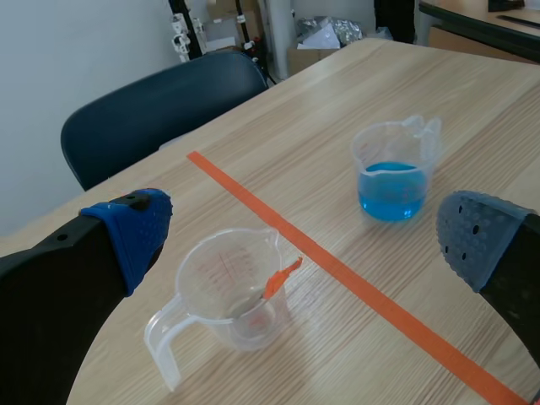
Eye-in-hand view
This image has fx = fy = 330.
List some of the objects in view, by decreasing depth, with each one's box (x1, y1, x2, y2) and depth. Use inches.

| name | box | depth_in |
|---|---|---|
| cardboard box | [288, 48, 339, 77] | 84.4 |
| dark blue chair | [61, 51, 267, 190] | 25.7 |
| clear plastic measuring cup | [351, 116, 441, 221] | 16.2 |
| clear plastic measuring cup | [144, 229, 289, 391] | 13.2 |
| orange tape strip | [187, 152, 527, 405] | 10.2 |

